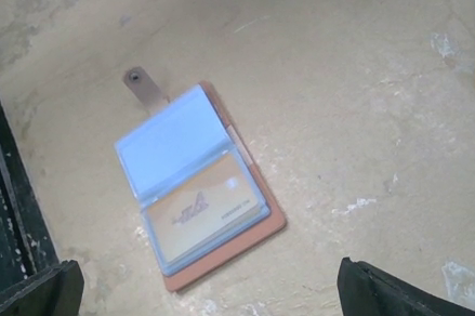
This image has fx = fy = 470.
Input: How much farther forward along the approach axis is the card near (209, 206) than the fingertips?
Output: Approx. 167 mm.
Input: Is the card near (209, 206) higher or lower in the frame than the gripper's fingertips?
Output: Higher.
